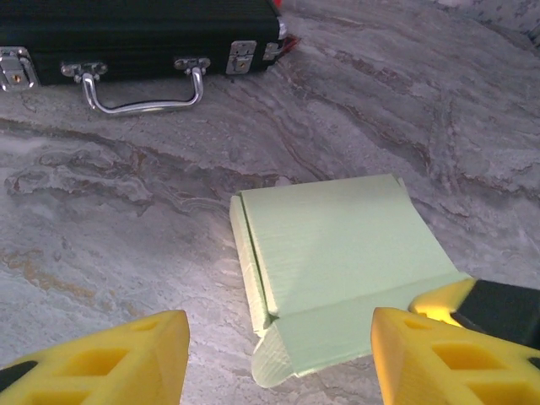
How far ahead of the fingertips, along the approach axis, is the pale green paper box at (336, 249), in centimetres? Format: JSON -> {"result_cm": 13.1}
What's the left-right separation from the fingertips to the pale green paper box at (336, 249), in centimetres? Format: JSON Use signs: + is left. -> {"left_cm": -4.2}
